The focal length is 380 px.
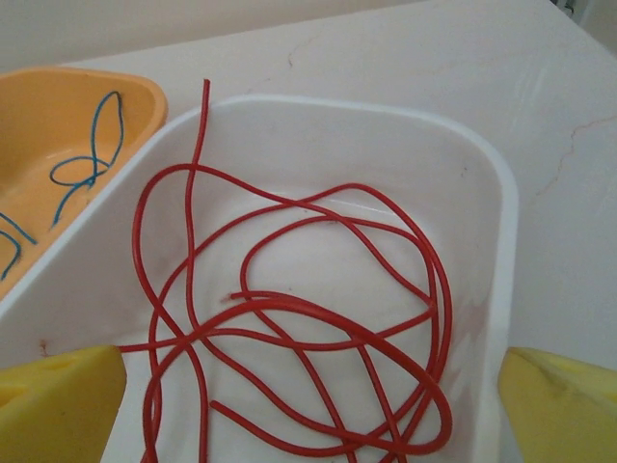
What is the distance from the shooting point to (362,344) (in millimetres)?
165

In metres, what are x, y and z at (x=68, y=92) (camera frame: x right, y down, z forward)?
(-0.157, -0.092, 0.247)

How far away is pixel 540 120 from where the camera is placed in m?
0.246

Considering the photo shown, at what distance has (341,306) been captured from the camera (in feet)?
0.592

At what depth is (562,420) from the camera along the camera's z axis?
0.072 m

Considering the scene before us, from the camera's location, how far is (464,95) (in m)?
0.272

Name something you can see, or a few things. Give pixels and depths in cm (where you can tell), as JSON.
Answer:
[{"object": "warm orange plastic tray", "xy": [29, 106], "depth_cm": 25.6}, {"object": "grey-blue cable", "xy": [94, 162]}, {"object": "thin red cable", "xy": [296, 344]}, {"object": "plain white plastic tray", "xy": [482, 222], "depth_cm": 15.6}]

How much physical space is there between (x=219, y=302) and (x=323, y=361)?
2.38 inches

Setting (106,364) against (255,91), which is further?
(255,91)

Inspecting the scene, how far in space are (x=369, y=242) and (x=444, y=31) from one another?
246 mm

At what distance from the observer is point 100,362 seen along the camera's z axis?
0.281 ft

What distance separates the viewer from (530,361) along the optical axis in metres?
0.082

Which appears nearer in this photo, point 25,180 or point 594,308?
point 594,308

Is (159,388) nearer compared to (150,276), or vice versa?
(159,388)

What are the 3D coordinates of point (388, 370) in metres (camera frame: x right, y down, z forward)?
(0.035, 0.059, 0.159)

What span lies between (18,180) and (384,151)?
25.6 cm

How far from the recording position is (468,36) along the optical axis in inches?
12.72

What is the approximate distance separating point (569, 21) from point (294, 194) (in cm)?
29.2
